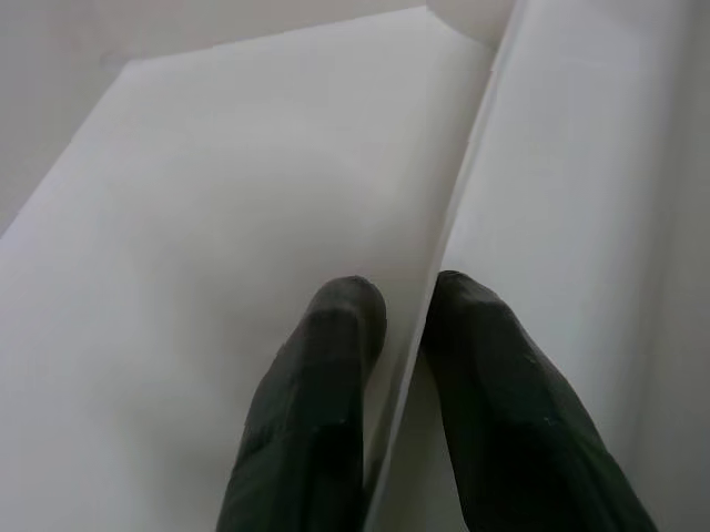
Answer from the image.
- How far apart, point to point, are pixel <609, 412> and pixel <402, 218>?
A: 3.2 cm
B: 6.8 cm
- B
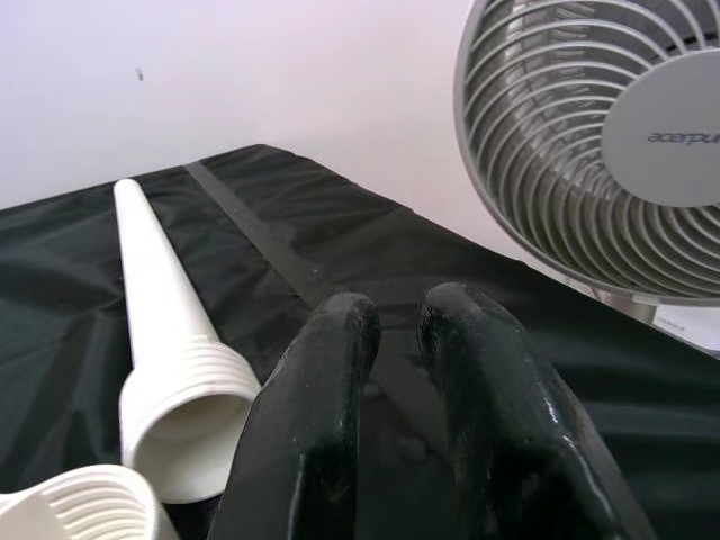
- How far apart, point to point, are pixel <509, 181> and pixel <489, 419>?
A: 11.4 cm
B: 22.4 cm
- B
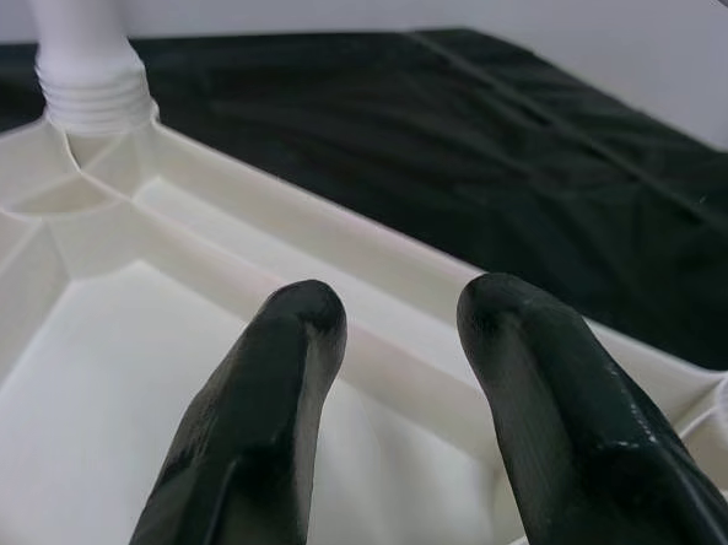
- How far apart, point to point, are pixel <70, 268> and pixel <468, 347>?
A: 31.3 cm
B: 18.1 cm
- B
